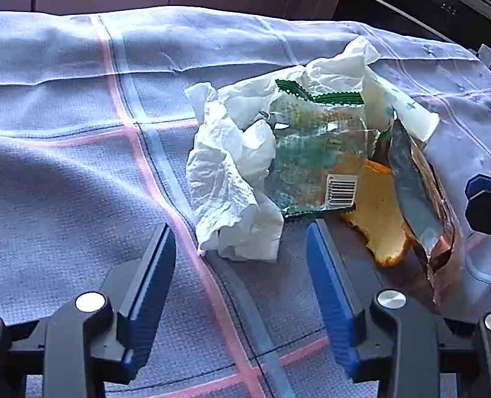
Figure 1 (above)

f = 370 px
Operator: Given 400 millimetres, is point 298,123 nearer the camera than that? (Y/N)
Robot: Y.
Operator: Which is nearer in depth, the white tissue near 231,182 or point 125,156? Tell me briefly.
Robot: The white tissue near 231,182 is the nearer one.
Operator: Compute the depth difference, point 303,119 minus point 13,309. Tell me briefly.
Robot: The gap is 67 millimetres.
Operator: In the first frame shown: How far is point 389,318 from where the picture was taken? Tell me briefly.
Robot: It's 78 millimetres away.
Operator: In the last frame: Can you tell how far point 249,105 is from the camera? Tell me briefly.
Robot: Maybe 210 millimetres.
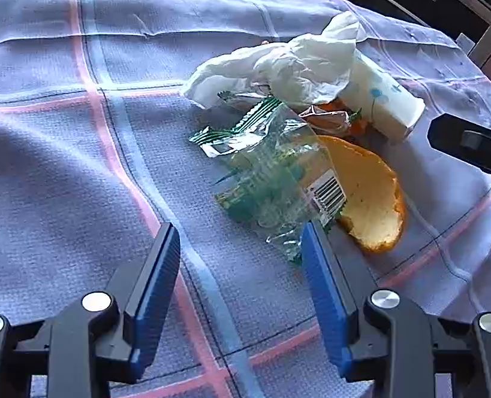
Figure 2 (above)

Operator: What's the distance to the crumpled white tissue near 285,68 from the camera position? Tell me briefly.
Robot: I'd say 193 millimetres.
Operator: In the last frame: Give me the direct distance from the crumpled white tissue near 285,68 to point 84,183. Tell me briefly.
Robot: They're about 122 millimetres apart.
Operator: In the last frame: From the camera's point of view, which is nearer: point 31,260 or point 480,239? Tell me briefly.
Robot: I'd say point 31,260.
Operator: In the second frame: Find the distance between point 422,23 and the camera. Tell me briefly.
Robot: It's roughly 1296 millimetres from the lens.
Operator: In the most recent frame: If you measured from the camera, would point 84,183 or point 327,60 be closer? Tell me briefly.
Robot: That's point 84,183.
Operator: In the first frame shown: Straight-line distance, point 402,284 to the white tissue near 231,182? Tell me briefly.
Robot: They're about 118 millimetres apart.
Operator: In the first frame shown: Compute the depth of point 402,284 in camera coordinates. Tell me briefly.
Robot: It's roughly 193 millimetres from the lens.
